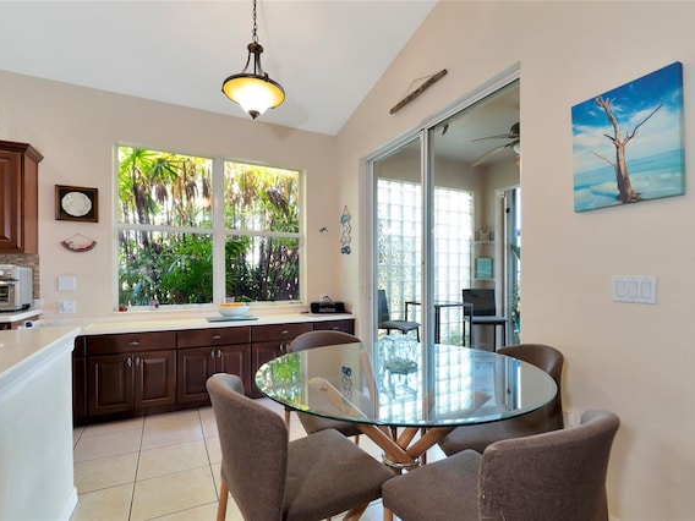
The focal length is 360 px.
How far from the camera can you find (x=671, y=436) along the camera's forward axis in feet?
4.92

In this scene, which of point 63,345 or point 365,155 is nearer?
point 63,345

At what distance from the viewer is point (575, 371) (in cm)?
186

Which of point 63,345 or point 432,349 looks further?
point 432,349

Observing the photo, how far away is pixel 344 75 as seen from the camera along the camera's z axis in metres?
3.54

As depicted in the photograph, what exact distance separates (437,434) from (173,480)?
68.3 inches

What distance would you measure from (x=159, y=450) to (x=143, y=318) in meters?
1.40

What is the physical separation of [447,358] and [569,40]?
184 centimetres

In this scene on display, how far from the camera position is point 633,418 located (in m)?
1.63

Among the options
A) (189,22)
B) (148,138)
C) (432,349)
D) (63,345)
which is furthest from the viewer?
(148,138)

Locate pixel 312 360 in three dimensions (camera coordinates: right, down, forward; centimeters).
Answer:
(-20, 56, 201)

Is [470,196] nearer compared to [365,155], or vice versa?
[470,196]

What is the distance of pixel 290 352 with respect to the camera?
2.32 meters

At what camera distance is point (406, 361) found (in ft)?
6.64

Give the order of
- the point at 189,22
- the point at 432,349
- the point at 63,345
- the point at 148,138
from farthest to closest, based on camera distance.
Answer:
1. the point at 148,138
2. the point at 189,22
3. the point at 432,349
4. the point at 63,345

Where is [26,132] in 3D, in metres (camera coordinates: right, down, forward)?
(-2.82, -1.12, 3.13)

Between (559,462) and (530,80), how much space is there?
6.75ft

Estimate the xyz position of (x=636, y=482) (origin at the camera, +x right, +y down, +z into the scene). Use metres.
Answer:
(1.32, 1.01, 1.63)

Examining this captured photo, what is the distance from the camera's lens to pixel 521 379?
1.60 metres

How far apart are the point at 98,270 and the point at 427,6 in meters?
3.70

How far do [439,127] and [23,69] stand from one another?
11.9 ft

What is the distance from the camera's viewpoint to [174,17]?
2.85 metres

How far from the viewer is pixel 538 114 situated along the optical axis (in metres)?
2.05
